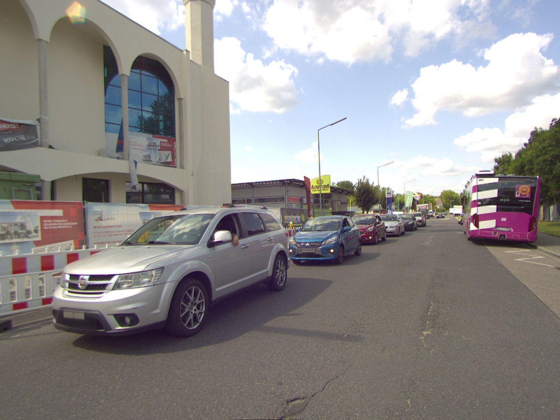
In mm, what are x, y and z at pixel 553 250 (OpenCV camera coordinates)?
(9607, 1366, 12409)

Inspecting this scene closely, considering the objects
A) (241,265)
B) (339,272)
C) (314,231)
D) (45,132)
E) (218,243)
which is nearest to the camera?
(218,243)

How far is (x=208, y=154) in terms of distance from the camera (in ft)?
79.2

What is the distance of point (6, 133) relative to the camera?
1292cm

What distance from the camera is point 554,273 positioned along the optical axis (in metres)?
8.44

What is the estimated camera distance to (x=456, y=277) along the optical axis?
25.4 ft

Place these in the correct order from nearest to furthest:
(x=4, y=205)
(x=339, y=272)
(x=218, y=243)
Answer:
1. (x=218, y=243)
2. (x=4, y=205)
3. (x=339, y=272)

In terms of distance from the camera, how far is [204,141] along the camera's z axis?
24206mm

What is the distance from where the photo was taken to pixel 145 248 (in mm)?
4358

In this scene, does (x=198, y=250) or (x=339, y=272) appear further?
(x=339, y=272)

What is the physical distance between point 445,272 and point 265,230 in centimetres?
463

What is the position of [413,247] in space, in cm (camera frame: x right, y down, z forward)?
(527, 143, 1378)

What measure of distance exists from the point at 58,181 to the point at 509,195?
20.7 metres

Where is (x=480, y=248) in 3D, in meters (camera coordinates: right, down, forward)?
(7.73, 1.44, 13.56)

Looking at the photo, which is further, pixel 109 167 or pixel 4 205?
pixel 109 167

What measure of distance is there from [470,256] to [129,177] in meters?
15.7

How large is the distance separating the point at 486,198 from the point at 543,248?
10.1 ft

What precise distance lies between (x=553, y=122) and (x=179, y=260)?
86.5ft

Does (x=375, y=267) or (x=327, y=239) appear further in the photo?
(x=327, y=239)

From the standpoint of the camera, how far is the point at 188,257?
446cm

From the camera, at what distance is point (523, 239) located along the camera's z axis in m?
15.5

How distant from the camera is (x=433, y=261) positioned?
10.1 m

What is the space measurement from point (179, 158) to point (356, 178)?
34.5 m
